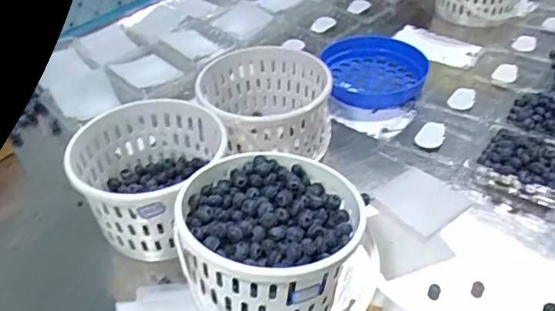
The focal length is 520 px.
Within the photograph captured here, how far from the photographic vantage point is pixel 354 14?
1085 mm

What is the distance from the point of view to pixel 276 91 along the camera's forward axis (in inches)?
31.43

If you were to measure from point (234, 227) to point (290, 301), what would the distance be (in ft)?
0.287

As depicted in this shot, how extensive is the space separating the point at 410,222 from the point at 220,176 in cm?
25.4

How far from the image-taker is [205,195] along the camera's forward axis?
52.6cm

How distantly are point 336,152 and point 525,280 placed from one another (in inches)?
11.85

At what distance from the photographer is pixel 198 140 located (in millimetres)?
685

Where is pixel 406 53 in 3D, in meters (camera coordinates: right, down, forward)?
(0.231, -0.182, 0.925)

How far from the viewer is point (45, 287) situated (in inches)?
23.03

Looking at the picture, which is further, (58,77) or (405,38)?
(405,38)

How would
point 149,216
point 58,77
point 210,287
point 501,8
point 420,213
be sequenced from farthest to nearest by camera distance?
point 501,8 > point 58,77 > point 420,213 > point 149,216 > point 210,287

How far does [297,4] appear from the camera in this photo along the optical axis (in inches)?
43.28

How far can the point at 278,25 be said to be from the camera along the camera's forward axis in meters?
1.060

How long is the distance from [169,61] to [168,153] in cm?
29.1

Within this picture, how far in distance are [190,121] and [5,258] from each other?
282mm

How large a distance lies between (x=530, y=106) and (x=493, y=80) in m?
0.126

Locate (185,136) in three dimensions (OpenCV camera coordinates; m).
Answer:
(-0.123, -0.025, 0.690)

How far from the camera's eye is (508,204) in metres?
0.665

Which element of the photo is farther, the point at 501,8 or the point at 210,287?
the point at 501,8

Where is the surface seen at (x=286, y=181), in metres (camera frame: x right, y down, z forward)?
(0.009, 0.028, 0.553)

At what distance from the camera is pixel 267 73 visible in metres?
0.784

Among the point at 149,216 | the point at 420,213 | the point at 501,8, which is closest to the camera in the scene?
the point at 149,216

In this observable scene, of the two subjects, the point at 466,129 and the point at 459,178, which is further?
the point at 466,129
